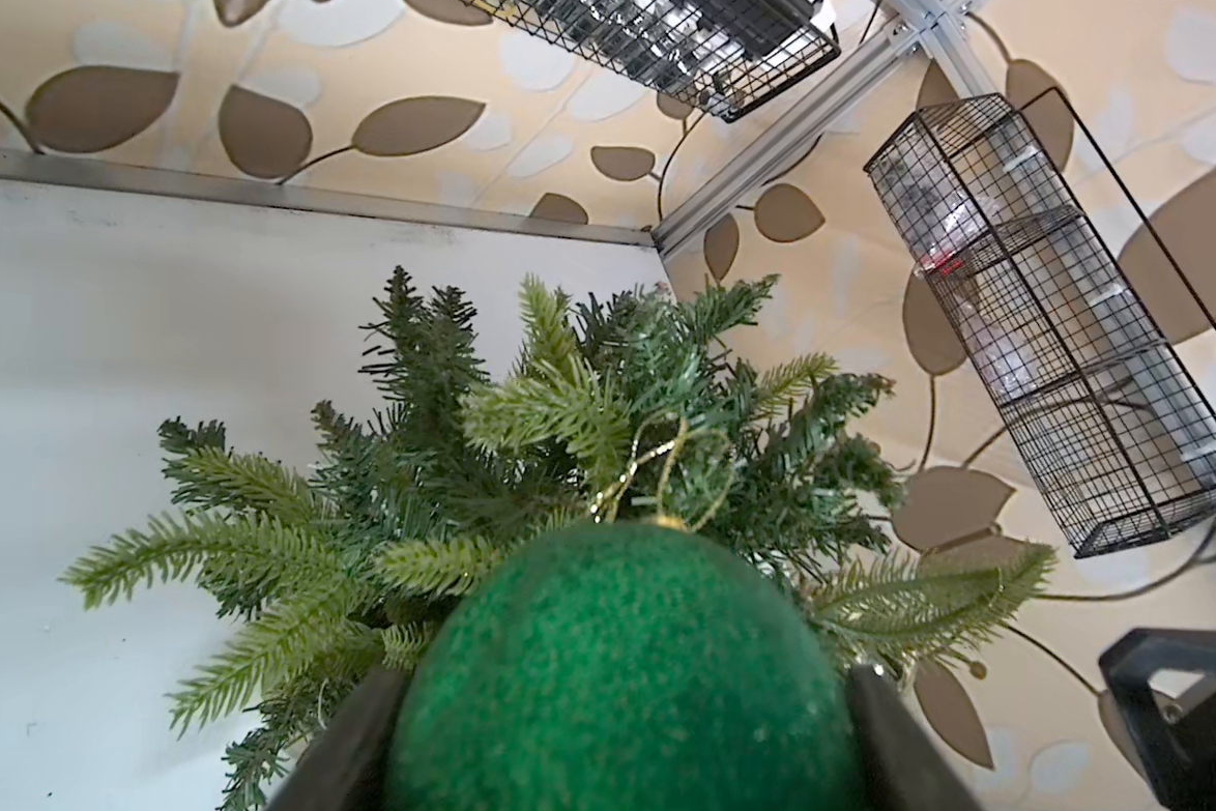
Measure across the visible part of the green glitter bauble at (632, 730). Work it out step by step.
Real size ≈ 5.0 cm
Endpoints: (396, 730), (852, 730)
Size in pixels = 852 − 396 = 456 px
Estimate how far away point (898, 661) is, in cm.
25.7
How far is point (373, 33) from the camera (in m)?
0.51
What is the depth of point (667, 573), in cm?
7.9
